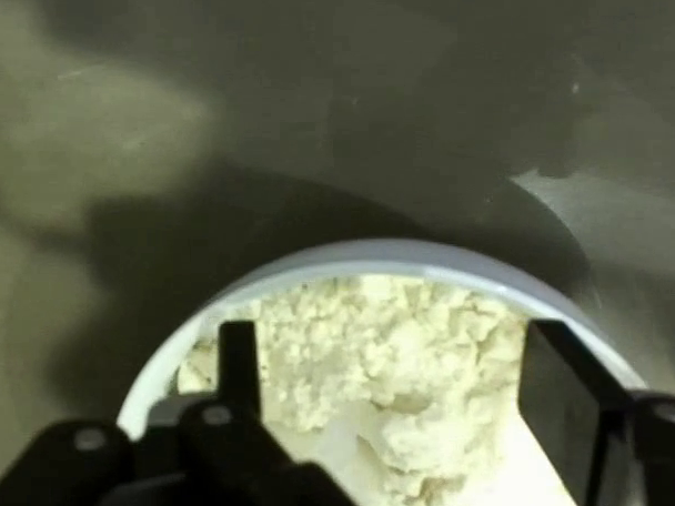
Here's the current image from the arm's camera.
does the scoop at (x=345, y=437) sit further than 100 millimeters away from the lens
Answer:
yes
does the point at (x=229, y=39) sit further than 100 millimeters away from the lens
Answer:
yes
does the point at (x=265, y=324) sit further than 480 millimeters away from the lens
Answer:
no
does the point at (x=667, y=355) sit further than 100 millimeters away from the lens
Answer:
yes
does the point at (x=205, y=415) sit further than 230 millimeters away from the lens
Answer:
no
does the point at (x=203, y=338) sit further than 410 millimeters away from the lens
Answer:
no
